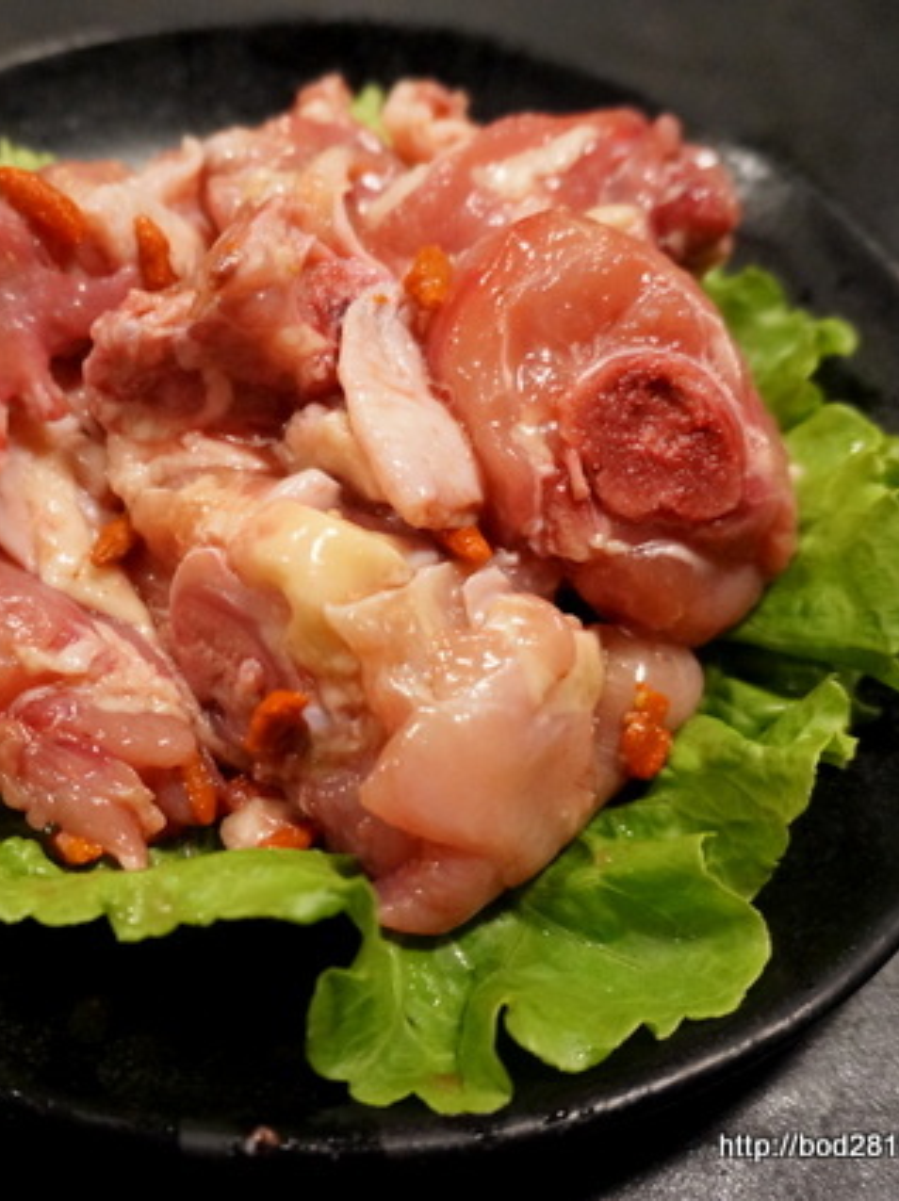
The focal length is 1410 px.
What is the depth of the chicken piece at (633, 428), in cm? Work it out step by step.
Edge pixels: (508, 224), (715, 637)
True span ~ 7.1 cm
Span in the image = sqrt((715 - 508)**2 + (637 - 224)**2) = 462 px
Distance = focal length * true span / span in the image = 1410 * 7.1 / 462 = 21.7 cm
